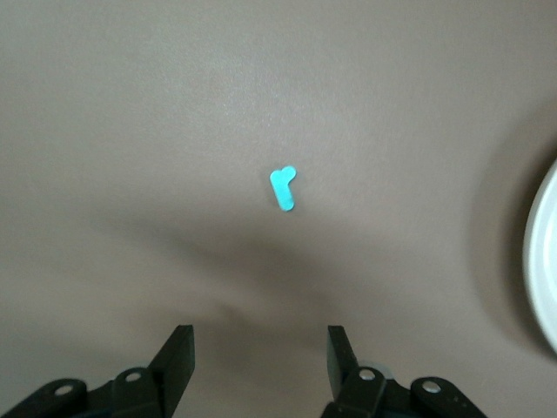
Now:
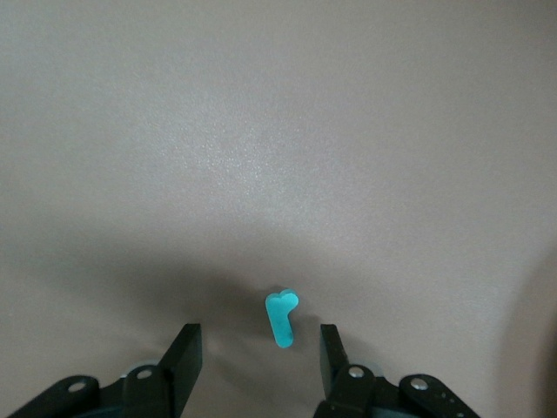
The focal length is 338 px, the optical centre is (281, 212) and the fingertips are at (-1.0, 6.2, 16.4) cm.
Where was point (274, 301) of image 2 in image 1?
[276, 173]
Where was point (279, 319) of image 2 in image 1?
[281, 187]
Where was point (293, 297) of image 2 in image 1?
[291, 169]
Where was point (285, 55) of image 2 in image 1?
out of view
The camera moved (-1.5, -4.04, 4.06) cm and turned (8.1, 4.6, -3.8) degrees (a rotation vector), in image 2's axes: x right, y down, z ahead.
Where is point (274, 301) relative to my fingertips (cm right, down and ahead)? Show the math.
Same point in image 1: (276, 173)
Lens distortion: small
With the camera's turn undone = (276, 173) rotated by (-8.1, -4.6, 3.8) degrees = (250, 220)
Shift in y = 220 - 301 = -81 px
Pixels from centre = 220 - 212 = 8 px
Depth = (focal length * move down - pixels from centre * move ahead) / shift = (338 * (-4.04) - 8 * 4.06) / (-81) = (-1365.52 - 32.48) / (-81) = -1398 / (-81) = 17.3 cm
Right of the camera = (x - centre x) * depth / focal length = (274 - 281) * 17.3 / 338 = -0.4 cm
Down from the camera = (y - centre y) * depth / focal length = (301 - 212) * 17.3 / 338 = 4.6 cm
Offset = (right, down, depth) - fingertips = (-0.4, 4.6, 17.3) - (-1.0, 6.2, 16.4) = (0.6, -1.6, 0.9) cm
Between the fingers? maybe
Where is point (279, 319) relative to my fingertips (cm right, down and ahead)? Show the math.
Same point in image 1: (281, 187)
Lens distortion: small
With the camera's turn undone = (281, 187) rotated by (-8.1, -4.6, 3.8) degrees = (254, 234)
Shift in y = 234 - 319 = -85 px
Pixels from centre = 234 - 212 = 22 px
Depth = (focal length * move down - pixels from centre * move ahead) / shift = (338 * (-4.04) - 22 * 4.06) / (-85) = (-1365.52 - 89.32) / (-85) = -1454.84 / (-85) = 17.1 cm
Right of the camera = (x - centre x) * depth / focal length = (279 - 281) * 17.1 / 338 = -0.1 cm
Down from the camera = (y - centre y) * depth / focal length = (319 - 212) * 17.1 / 338 = 5.4 cm
Offset = (right, down, depth) - fingertips = (-0.1, 5.4, 17.1) - (-1.0, 6.2, 16.4) = (0.9, -0.8, 0.7) cm
Between the fingers? maybe
